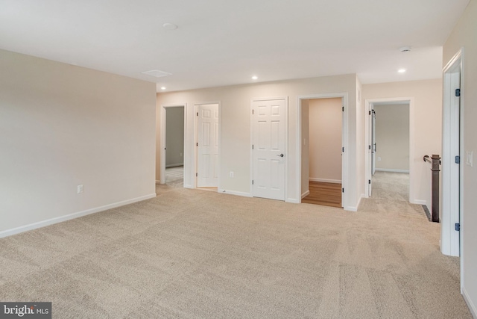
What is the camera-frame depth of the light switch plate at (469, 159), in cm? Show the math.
Edges: (470, 151), (470, 166)
Real size across the line of sight ≈ 12.4 cm
Size in pixels = 166 - 151 = 15 px
Focal length ≈ 260 px
Depth = focal length * real size / size in pixels = 260 * 12.4 / 15 = 214.9 cm
